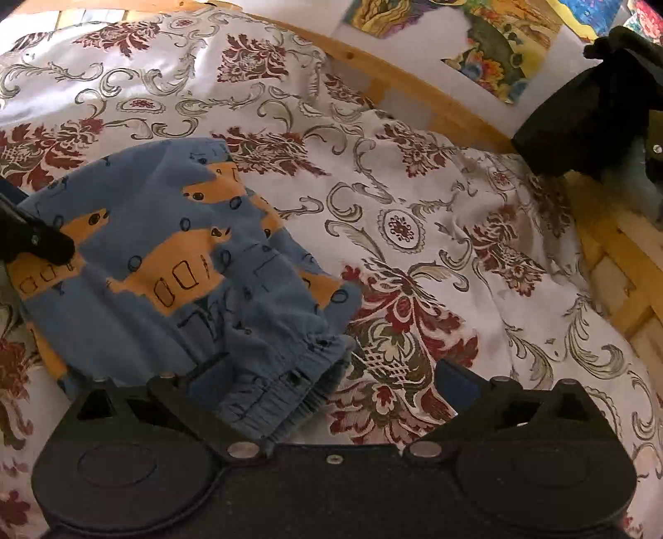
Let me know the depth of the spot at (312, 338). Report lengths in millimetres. 150 mm.
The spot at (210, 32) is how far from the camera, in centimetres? 41.4 cm.
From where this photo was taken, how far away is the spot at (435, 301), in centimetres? 25.5 cm.
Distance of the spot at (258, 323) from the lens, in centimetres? 15.0 cm.
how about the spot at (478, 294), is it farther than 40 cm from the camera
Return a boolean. False
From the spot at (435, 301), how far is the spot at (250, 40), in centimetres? 62.3 cm.
